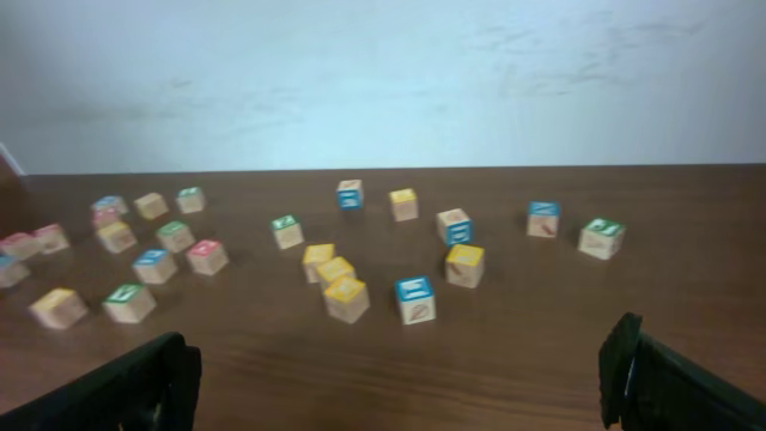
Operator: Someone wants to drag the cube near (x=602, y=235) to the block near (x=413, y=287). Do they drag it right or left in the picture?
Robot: left
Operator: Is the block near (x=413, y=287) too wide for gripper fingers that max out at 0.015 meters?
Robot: yep
